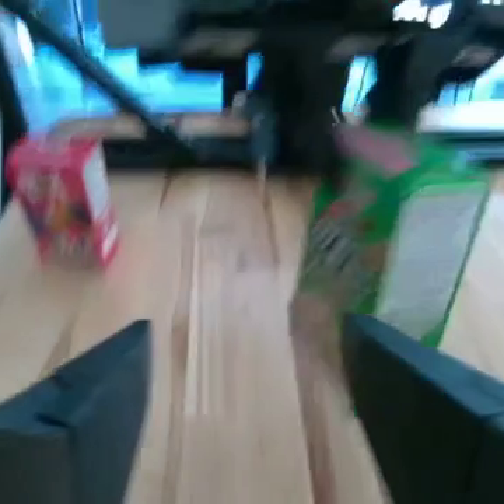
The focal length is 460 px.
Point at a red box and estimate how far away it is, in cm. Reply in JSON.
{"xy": [55, 163], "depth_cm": 38.3}
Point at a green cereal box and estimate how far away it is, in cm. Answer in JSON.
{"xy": [413, 175], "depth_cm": 20.9}
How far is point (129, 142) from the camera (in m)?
0.617
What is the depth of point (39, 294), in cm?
43.5
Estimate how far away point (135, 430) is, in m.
0.089
